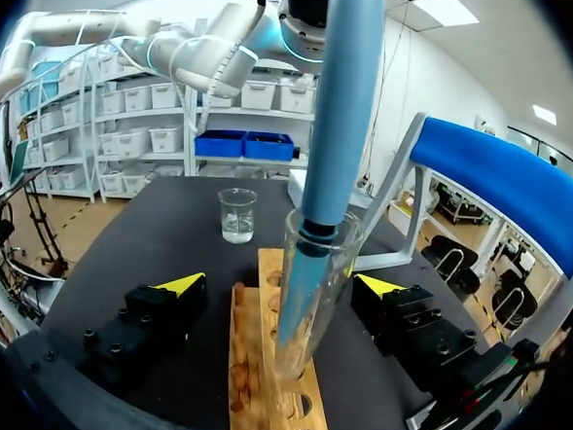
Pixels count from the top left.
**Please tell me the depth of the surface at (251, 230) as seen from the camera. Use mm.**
367 mm.

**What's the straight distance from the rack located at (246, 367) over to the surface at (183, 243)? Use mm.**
246 mm.

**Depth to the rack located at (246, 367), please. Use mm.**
164 mm.

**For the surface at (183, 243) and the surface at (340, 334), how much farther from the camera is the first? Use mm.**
109 mm.

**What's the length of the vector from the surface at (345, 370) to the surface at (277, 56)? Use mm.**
432 mm.

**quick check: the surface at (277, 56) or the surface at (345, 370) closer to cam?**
The surface at (345, 370).

